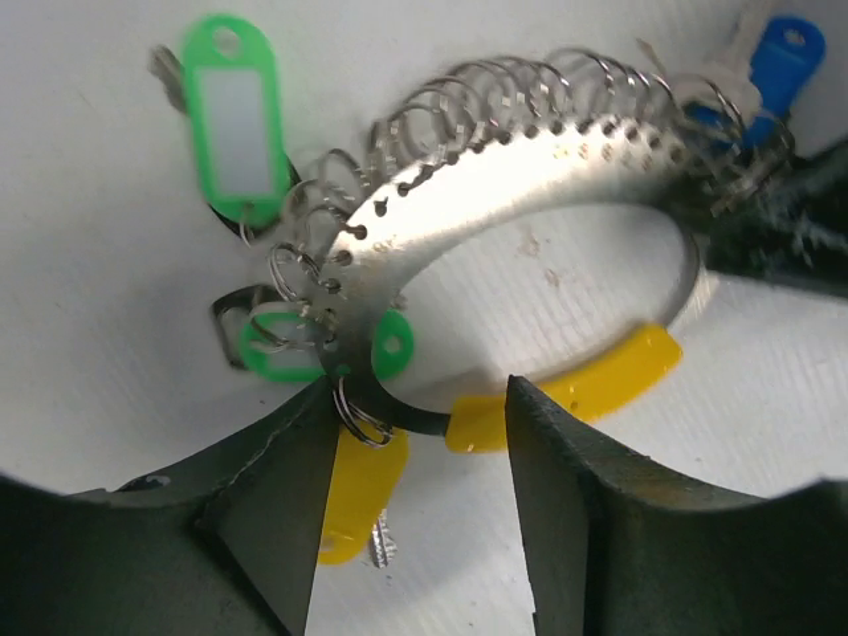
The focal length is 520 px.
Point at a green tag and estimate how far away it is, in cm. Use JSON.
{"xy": [228, 58], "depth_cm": 13.3}
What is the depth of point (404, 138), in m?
0.142
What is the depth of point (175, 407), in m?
0.144
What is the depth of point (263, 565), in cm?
7.9
